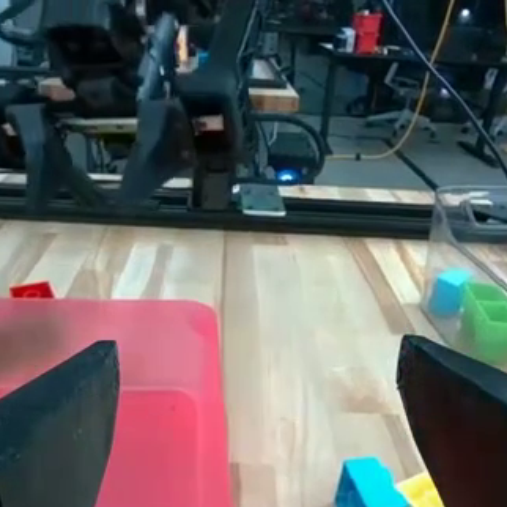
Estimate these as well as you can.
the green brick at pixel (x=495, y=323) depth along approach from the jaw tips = 234 millimeters
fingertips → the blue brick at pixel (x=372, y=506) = 175 millimeters
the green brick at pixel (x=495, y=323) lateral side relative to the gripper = Right
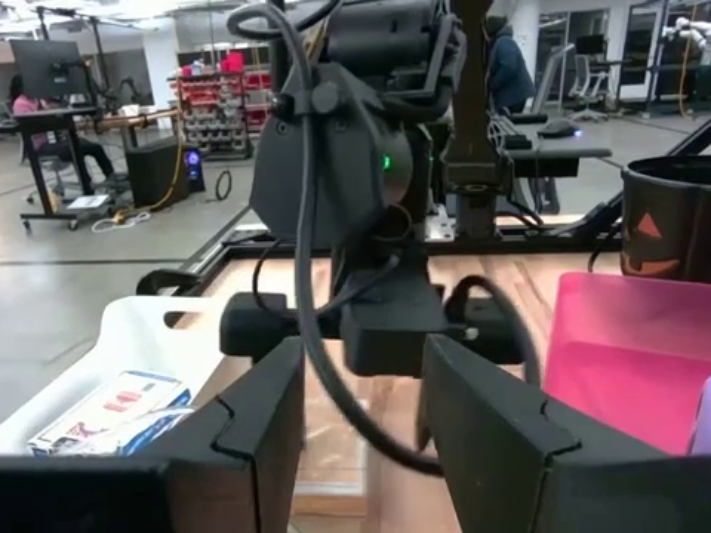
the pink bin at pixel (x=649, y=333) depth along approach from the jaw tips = 284 millimeters
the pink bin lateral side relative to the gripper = Right
